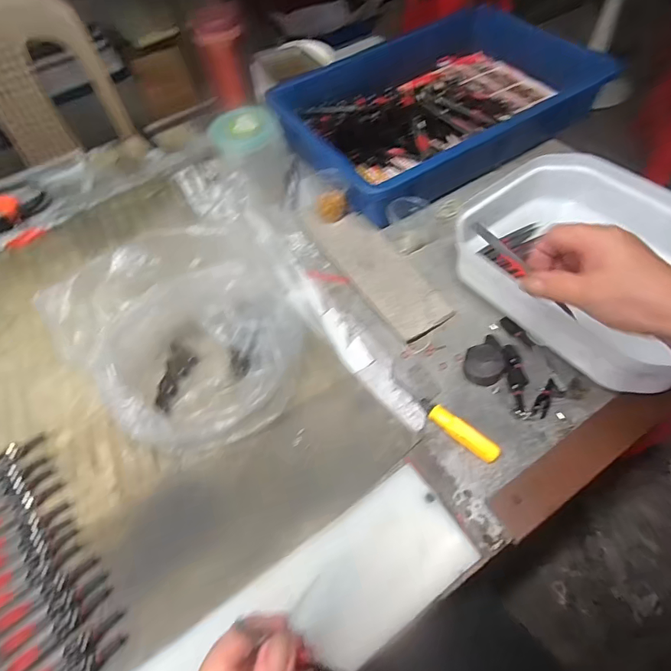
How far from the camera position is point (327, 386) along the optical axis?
0.440m

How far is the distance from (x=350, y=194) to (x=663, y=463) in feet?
3.103

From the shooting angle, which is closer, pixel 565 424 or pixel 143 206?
pixel 565 424

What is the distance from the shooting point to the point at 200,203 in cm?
64.0

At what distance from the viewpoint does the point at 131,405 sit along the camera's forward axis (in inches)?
14.93

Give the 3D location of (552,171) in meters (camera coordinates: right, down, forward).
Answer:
(0.253, -0.191, 0.502)

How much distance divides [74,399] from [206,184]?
0.364 metres

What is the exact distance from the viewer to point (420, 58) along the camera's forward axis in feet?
2.516

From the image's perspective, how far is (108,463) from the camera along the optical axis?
42.0 cm

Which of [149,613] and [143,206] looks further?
[143,206]

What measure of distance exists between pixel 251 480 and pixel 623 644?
35.17 inches

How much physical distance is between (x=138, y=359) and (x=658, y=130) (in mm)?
1920

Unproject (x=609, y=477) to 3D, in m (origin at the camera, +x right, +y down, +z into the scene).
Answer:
(0.618, 0.320, 0.946)

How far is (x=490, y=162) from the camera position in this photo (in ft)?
1.964

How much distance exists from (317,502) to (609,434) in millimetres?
273

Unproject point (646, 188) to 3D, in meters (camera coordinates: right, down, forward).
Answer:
(0.339, -0.159, 0.465)

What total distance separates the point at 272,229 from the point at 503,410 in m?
0.360

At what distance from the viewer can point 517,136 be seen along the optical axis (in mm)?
594

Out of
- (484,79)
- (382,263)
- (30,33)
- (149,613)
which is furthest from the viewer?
(30,33)

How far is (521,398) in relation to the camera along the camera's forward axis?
0.411m

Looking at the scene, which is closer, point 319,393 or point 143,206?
point 319,393

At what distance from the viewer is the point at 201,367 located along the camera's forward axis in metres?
0.477

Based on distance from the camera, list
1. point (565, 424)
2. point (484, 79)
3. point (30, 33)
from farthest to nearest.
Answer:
1. point (30, 33)
2. point (484, 79)
3. point (565, 424)
